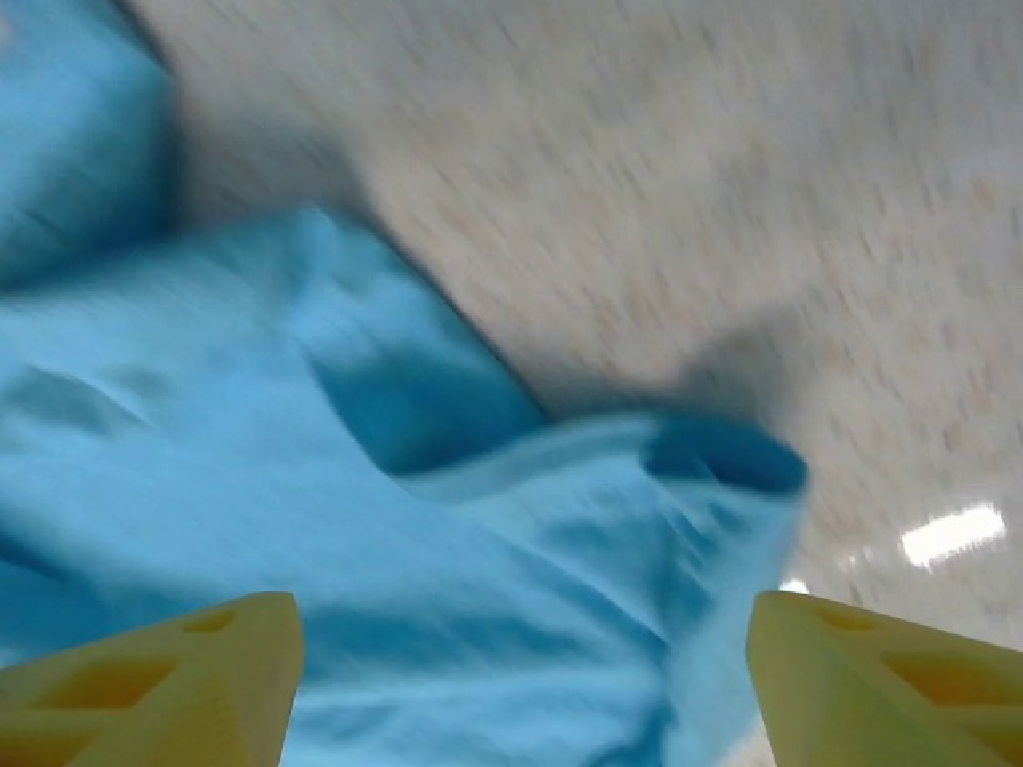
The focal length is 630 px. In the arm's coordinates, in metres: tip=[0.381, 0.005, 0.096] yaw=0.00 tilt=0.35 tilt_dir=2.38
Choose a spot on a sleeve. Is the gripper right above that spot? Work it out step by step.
Sleeve: at (720, 456)
Where the gripper would land: (596, 454)
Error right in the image ≈ 0.032 m
Error up in the image ≈ 0.000 m
Image right, in the arm's axes = (cos(yaw), sin(yaw)) = (cos(0.00), sin(0.00)) = (1.000, 0.000)
Image up, in the arm's axes = (-sin(yaw), cos(yaw)) = (0.000, 1.000)
Move = error right × image right + error up × image up = 0.032 × (1.000, 0.000) + 0.000 × (0.000, 1.000) = (0.032, 0.000) m
Target = tip + move = (0.381, 0.005) + (0.032, 0.000) = (0.413, 0.005) m
Distance to move = √(0.032² + 0.000²) = 0.032 m
Lined up (within 0.02 m)? 0.032 ≥ 0.02, so no
